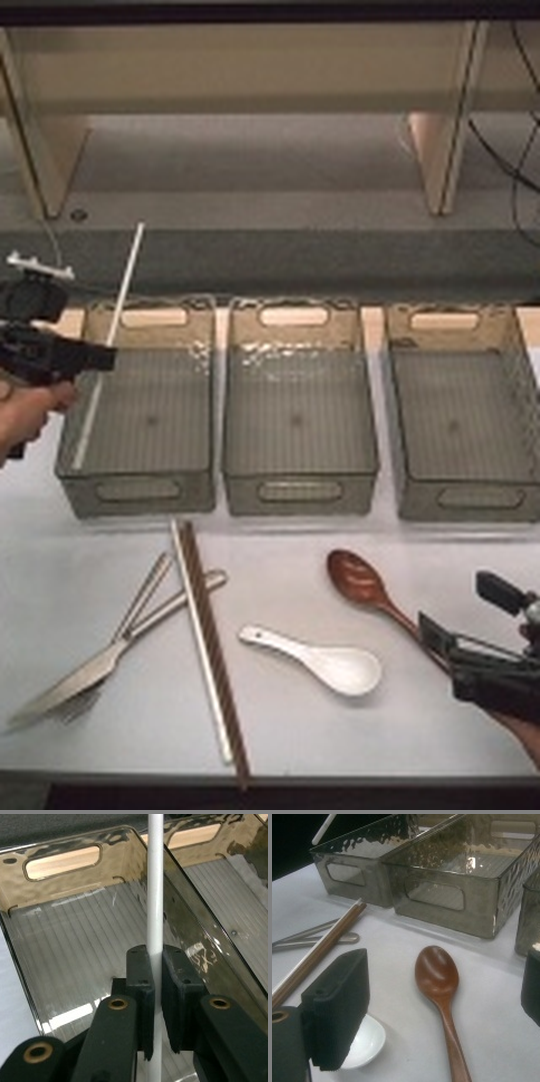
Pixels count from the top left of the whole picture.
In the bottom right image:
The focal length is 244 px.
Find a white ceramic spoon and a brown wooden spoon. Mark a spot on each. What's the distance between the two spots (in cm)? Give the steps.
White ceramic spoon: pixel (362, 1041), depth ≈ 19.5 cm
Brown wooden spoon: pixel (441, 994), depth ≈ 21.4 cm
Offset across the image ≈ 7.4 cm
Depth offset = 21.4 − 19.5 = 1.9 cm
Total distance = √(offset across the image² + depth offset²) = √(7.4² + 1.9²) = 7.6 cm
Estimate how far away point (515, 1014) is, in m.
0.204
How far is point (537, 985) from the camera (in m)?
0.089
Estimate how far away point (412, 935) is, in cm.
30.8
